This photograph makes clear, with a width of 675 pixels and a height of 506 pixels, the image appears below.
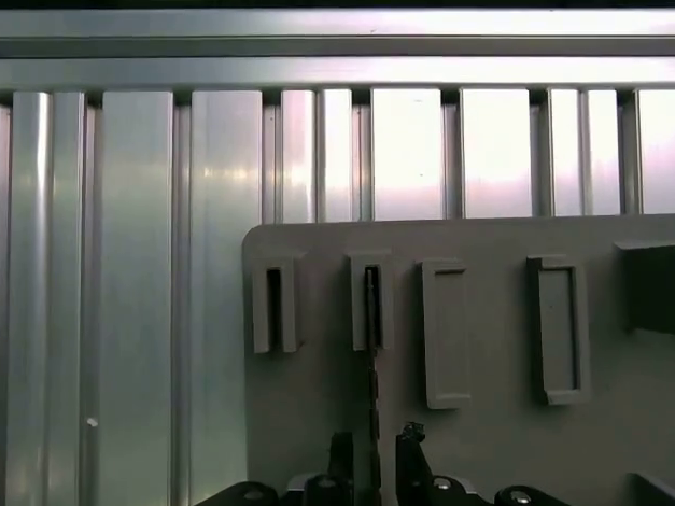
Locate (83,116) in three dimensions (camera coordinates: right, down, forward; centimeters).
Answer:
(-11.1, -6.0, 18.6)

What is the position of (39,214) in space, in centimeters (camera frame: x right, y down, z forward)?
(-12.9, -1.7, 18.4)

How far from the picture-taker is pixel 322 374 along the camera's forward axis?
17.8cm

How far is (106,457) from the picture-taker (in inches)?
7.12

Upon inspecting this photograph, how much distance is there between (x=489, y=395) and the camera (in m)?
0.178

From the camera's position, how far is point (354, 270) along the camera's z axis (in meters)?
0.157

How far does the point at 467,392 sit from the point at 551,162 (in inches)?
4.23

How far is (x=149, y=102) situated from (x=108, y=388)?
0.410 ft

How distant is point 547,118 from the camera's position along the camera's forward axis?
0.191m

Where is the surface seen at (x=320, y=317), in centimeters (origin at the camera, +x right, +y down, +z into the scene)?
(-0.7, 2.7, 17.9)

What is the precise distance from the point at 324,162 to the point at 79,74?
0.114 meters

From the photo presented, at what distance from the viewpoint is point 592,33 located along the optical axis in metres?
0.190

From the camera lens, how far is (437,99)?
18.9cm

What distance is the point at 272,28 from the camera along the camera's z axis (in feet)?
0.612

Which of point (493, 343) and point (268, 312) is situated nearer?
point (268, 312)

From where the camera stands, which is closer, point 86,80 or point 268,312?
point 268,312

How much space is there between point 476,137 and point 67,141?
17.9cm

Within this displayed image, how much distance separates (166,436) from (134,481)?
0.025m

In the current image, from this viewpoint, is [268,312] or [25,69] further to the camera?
[25,69]

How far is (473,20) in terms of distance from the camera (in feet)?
0.618

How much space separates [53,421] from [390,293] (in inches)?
6.12
